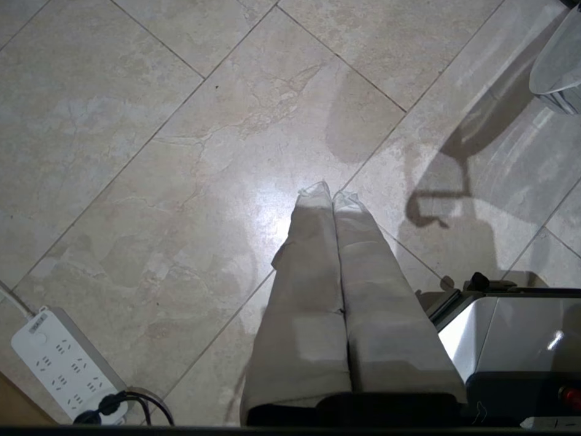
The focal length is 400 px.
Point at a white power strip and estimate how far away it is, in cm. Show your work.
Location: (63, 363)
Opposite edges: (30, 320), (99, 403)
Size in pixels = √((99 − 30)² + (403 − 320)²) = 108 px
Actual size ≈ 19.2 cm
Distance from the camera = focal length × actual size / size in pixels = 400 × 19.2 / 108 = 71.1 cm
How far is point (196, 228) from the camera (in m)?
0.739
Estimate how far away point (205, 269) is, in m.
0.733
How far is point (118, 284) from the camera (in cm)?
72.8
